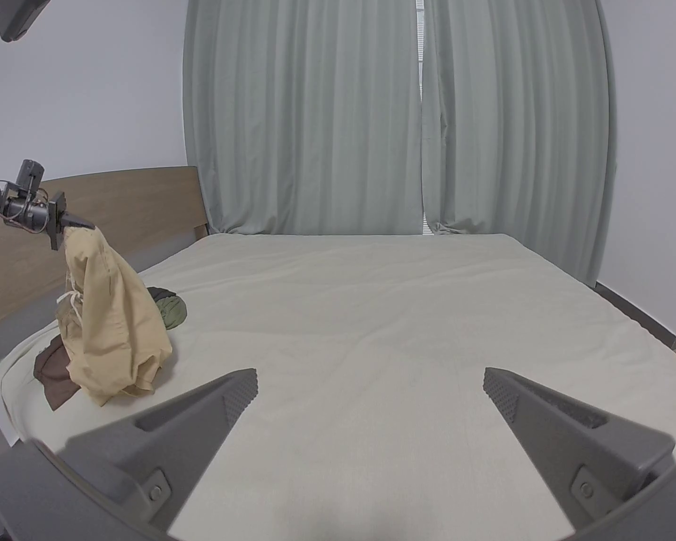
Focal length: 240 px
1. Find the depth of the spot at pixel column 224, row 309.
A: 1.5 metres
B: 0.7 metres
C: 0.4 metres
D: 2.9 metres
B
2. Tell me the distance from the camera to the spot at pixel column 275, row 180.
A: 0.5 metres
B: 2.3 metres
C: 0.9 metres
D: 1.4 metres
D
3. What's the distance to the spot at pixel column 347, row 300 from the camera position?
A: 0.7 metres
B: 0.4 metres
A
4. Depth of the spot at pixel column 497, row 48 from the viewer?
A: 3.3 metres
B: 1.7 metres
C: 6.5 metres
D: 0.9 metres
D
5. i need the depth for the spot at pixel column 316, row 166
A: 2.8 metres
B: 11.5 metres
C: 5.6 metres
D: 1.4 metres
D
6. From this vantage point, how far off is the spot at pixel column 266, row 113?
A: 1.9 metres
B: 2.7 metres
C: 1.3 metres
C
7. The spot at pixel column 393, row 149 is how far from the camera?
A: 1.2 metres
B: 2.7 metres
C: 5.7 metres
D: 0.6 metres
A
